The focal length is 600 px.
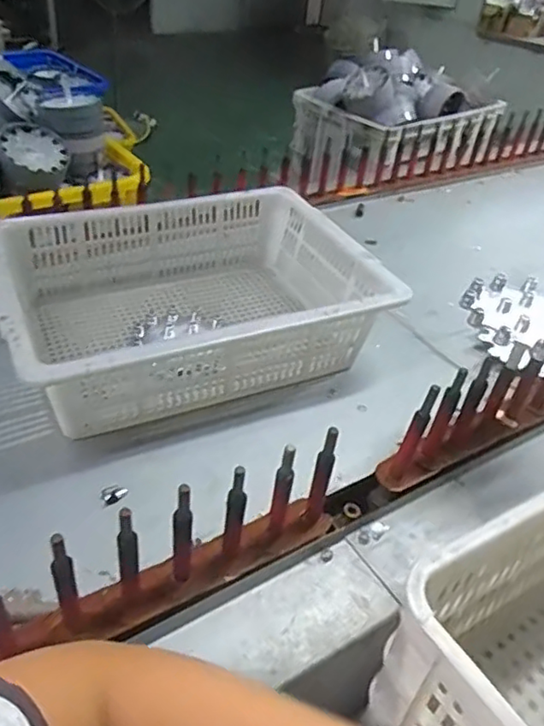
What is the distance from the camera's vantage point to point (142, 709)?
30.9 centimetres

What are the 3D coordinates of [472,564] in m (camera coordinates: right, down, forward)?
(0.177, 0.179, 0.551)

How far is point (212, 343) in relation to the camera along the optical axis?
0.681 meters

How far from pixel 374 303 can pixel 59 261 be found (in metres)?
0.493

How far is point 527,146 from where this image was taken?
151.0cm

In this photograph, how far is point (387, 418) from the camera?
803mm

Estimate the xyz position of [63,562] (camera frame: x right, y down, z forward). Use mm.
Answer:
(-160, 152, 455)

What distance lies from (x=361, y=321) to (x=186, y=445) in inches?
10.89

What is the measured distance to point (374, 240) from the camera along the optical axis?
118.9 centimetres

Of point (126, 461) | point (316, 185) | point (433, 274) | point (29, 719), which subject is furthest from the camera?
point (316, 185)

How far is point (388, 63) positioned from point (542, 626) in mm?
1754

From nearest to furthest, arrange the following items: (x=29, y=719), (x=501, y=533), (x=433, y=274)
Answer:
(x=29, y=719) → (x=501, y=533) → (x=433, y=274)

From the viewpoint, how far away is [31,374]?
610mm

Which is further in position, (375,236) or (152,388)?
(375,236)

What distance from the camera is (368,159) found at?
1.290 meters

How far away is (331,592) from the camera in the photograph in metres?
0.585

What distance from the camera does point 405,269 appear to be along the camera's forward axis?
1104 millimetres

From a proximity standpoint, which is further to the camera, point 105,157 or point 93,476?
point 105,157

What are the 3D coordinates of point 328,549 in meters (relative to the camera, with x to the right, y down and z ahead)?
(0.057, 0.189, 0.622)

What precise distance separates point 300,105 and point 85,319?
57.84 inches

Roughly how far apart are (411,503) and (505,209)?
2.986ft

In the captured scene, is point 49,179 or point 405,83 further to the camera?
point 405,83

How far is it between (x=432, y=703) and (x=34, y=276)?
0.757m
